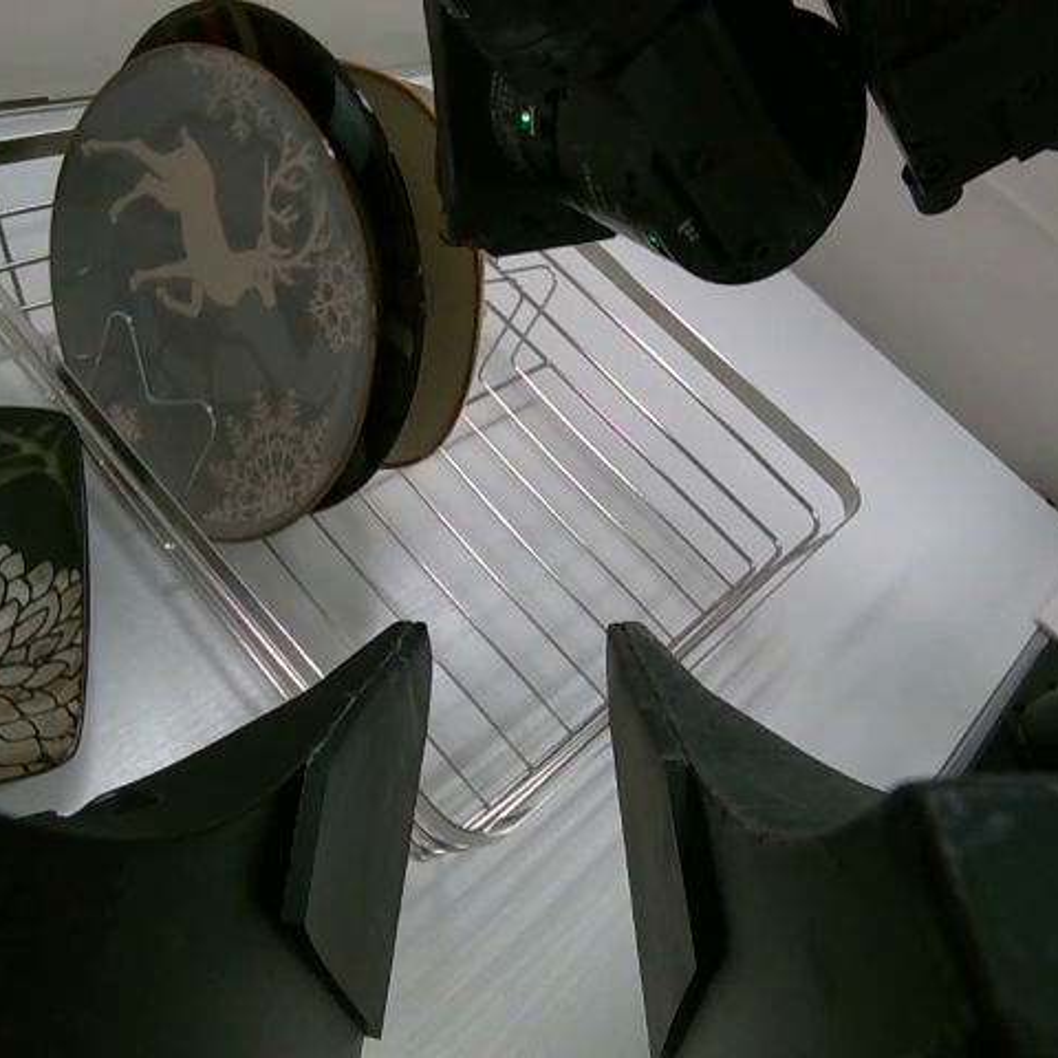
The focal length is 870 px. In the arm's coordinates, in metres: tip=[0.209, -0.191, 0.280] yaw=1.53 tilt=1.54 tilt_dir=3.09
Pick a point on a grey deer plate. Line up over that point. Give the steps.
Grey deer plate: pixel (212, 258)
Going straight down, the gripper lands at: (326, 962)
Offset right in the picture: about -0.104 m
Offset up in the picture: about 0.253 m
Picture right, in the arm's axes = (cos(yaw), sin(yaw)) = (cos(1.53), sin(1.53)) = (0.041, 0.999)
Picture up, in the arm's axes = (-sin(yaw), cos(yaw)) = (-0.999, 0.041)
Move = offset right * picture right + offset up * picture up = -0.104 * (0.041, 0.999) + 0.253 * (-0.999, 0.041) = (-0.257, -0.094) m
Target = tip + move = (0.209, -0.191) + (-0.257, -0.094) = (-0.048, -0.285) m
Length of the move = sqrt((-0.257)^2 + (-0.094)^2) = 0.274 m
Lined up already (within 0.02 m)? 0.274 >= 0.02, so no
